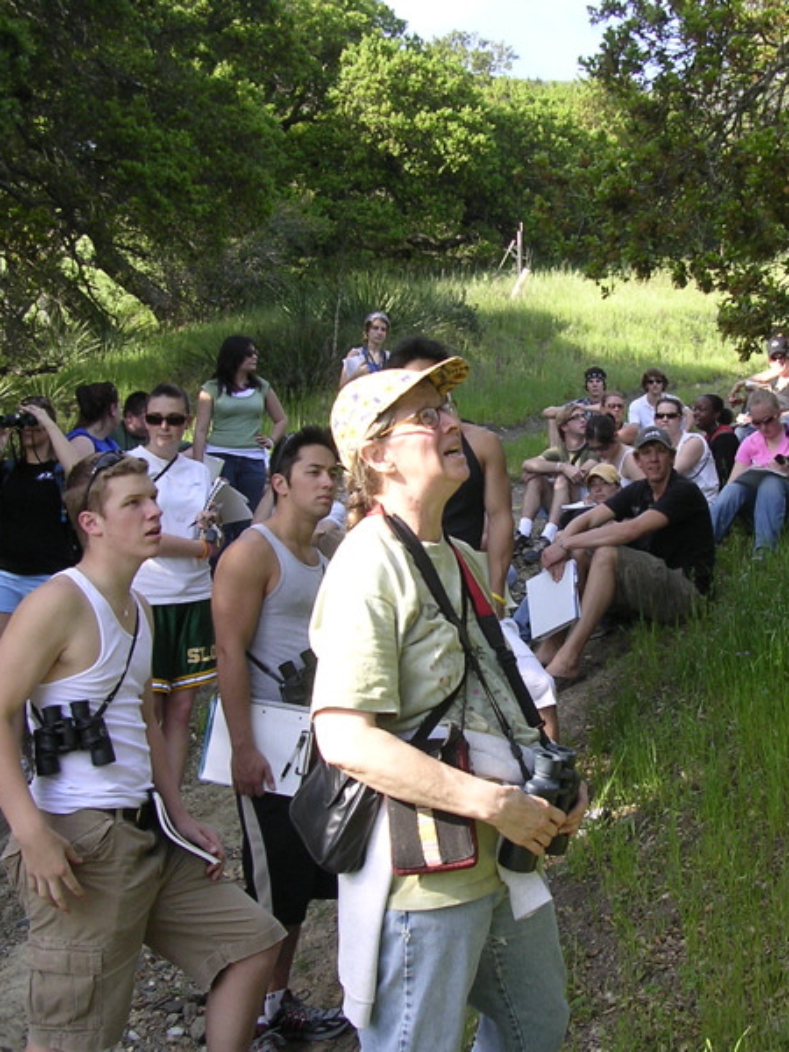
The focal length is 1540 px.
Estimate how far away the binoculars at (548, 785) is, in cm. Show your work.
Edges: (560, 744), (526, 873)
Actual size ≈ 19.5 cm
Apparent size = √((560 − 526)² + (873 − 744)²) = 133 px
Depth = focal length × actual size ÷ apparent size = 1540 × 19.5 ÷ 133 = 225.8 cm
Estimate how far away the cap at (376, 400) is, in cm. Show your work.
Edges: (339, 459), (467, 362)
Actual size ≈ 26.5 cm
Apparent size = √((467 − 339)² + (459 − 362)²) = 161 px
Depth = focal length × actual size ÷ apparent size = 1540 × 26.5 ÷ 161 = 253.5 cm
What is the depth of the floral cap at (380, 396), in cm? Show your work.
Edges: (339, 455), (465, 360)
Actual size ≈ 26.2 cm
Apparent size = √((465 − 339)² + (455 − 360)²) = 158 px
Depth = focal length × actual size ÷ apparent size = 1540 × 26.2 ÷ 158 = 255.4 cm
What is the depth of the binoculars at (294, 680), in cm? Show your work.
Edges: (307, 648), (302, 706)
Actual size ≈ 15.0 cm
Apparent size = √((307 − 302)² + (706 − 648)²) = 58 px
Depth = focal length × actual size ÷ apparent size = 1540 × 15.0 ÷ 58 = 398.3 cm
